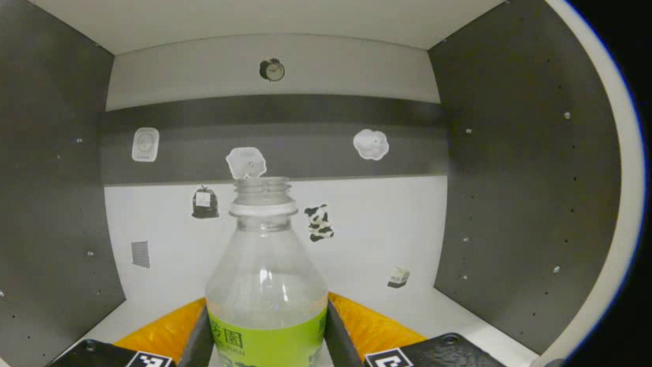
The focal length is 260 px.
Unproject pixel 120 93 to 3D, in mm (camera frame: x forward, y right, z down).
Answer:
(221, -253, -137)

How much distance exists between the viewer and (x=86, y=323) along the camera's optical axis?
13.8 centimetres

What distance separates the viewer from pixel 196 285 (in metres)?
0.259

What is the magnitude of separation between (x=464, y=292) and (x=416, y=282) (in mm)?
84

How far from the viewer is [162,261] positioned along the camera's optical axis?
0.247m

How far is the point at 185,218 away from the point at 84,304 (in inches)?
7.24

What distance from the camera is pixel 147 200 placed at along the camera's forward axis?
240mm

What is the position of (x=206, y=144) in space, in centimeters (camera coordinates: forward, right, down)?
(25.6, -13.3, -5.2)

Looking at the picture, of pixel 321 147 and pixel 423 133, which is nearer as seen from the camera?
pixel 321 147

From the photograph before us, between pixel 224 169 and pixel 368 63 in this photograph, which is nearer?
pixel 224 169

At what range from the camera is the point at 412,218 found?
33.0 cm

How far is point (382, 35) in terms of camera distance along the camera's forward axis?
295mm

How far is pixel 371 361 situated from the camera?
0.069 m

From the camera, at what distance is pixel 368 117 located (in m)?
0.305

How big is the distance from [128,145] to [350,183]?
0.914ft

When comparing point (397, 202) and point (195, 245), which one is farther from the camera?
point (397, 202)

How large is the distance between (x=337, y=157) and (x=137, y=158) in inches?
9.54
